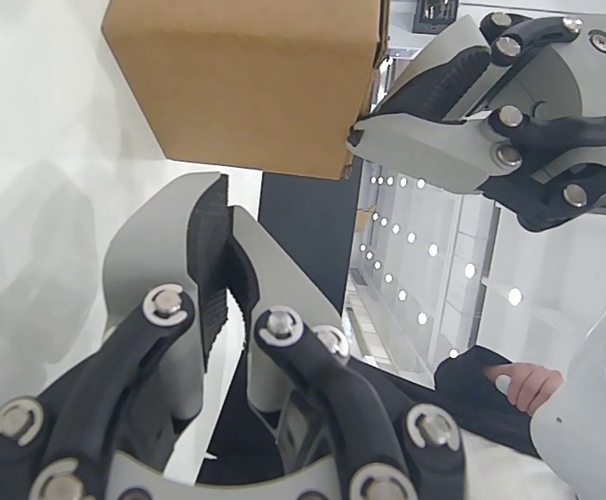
proximity winner the spot at pixel column 427, row 305 vs the spot at pixel column 59, row 43:
the spot at pixel column 59, row 43
the spot at pixel column 247, row 102 depth (from camera):
5.5 inches
the spot at pixel column 420, row 285 camera distance:
251.3 inches
depth at the spot at pixel column 522, row 119:
5.8 inches
depth at the spot at pixel column 561, row 51:
6.4 inches
the spot at pixel column 392, row 113 depth value:
6.1 inches
